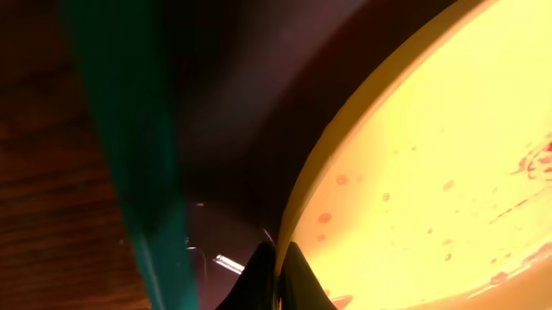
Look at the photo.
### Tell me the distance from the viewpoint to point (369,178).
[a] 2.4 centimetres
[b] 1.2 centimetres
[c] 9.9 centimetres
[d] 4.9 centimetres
[c]

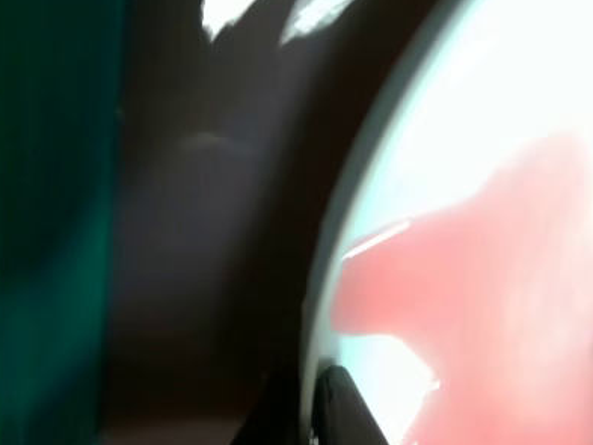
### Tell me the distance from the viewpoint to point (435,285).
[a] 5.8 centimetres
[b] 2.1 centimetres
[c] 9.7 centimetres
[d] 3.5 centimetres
[c]

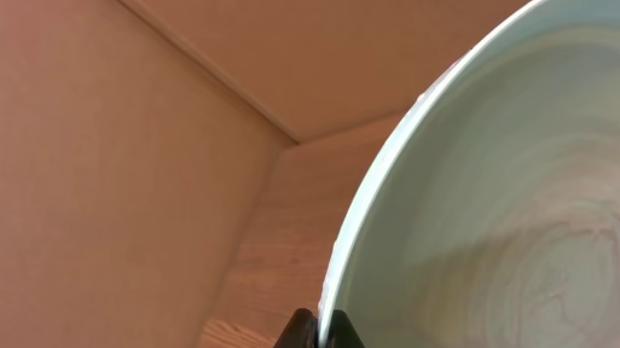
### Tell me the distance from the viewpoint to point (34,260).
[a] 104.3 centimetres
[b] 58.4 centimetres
[b]

